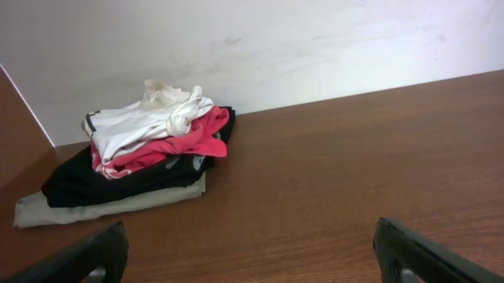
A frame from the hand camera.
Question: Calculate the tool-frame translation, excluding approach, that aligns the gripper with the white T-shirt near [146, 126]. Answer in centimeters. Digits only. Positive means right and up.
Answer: -15.9, -7.4

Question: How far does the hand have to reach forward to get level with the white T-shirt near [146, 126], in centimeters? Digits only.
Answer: 28.1

